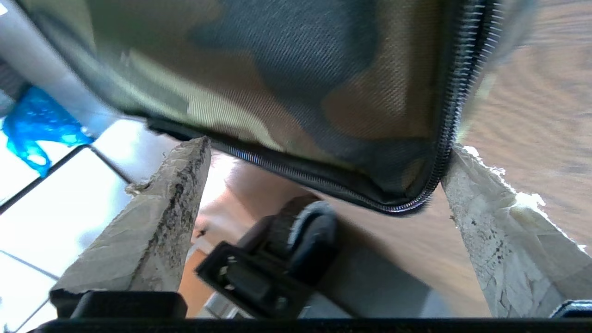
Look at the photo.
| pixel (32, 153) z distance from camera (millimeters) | 1652 |
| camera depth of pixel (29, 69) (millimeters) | 1331 |
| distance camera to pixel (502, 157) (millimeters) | 294 |
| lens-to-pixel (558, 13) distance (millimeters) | 196 |
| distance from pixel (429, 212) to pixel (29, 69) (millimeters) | 1742 |
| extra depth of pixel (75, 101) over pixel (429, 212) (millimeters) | 889 |
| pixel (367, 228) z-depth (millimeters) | 571 |
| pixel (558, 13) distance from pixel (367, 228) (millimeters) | 435 |
